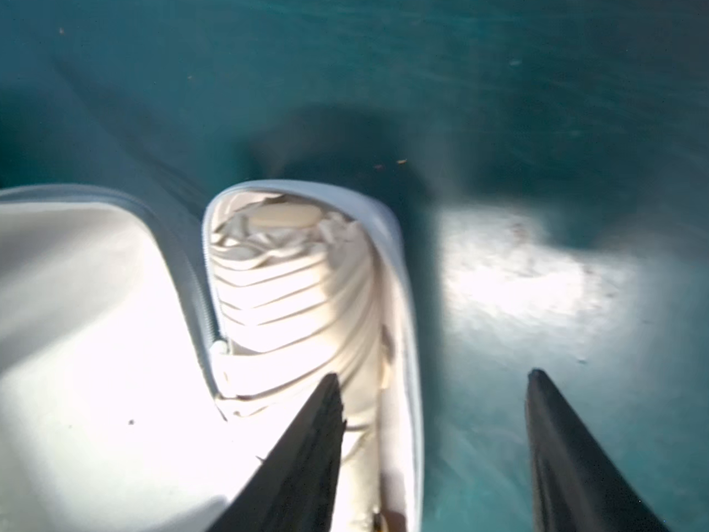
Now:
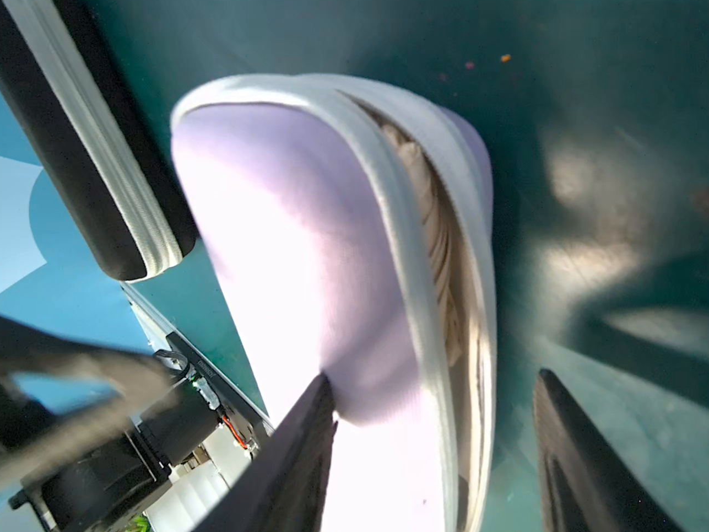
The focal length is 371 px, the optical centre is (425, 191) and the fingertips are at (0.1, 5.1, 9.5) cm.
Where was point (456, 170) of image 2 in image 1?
[381, 231]
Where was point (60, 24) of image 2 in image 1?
out of view
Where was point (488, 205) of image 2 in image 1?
[399, 253]
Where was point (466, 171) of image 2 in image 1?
[386, 231]
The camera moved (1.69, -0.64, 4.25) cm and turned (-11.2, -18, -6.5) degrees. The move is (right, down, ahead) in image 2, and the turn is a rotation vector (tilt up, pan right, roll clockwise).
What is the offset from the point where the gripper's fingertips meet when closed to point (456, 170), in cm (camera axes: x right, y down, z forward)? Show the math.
In image 1: (381, 231)
Lens distortion: small
Without the rotation = (381, 231) rotated by (11.2, 18, 6.5) degrees = (499, 159)
Disparity in x = 499 − 456 = 43 px
Pixels from centre = 499 − 425 = 74 px
Depth = (focal length × move right − pixels from centre × move ahead) ÷ disparity = (371 × 1.69 − 74 × 4.25) ÷ 43 = (626.99 − 314.5) ÷ 43 = 312.49 ÷ 43 = 7.3 cm
Right of the camera = (x − centre x) × depth ÷ focal length = (456 − 425) × 7.3 ÷ 371 = 0.6 cm
Down from the camera = (y − centre y) × depth ÷ focal length = (170 − 191) × 7.3 ÷ 371 = -0.4 cm
Offset = (right, down, depth) − fingertips = (0.6, -0.4, 7.3) − (0.1, 5.1, 9.5) = (0.5, -5.5, -2.2) cm
If I closed now, would that point be between the fingertips? no
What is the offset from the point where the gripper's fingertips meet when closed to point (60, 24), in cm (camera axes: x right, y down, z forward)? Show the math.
In image 1: out of view, so can't triangulate
Estimated depth ≈ 20.4 cm
Right of the camera ≈ -20.1 cm
Down from the camera ≈ -8.5 cm
Offset = (right, down, depth) − fingertips = (-20.1, -8.5, 20.4) − (0.1, 5.1, 9.5) = (-20.2, -13.6, 10.9) cm
If I closed now, would that point be between the fingertips? no
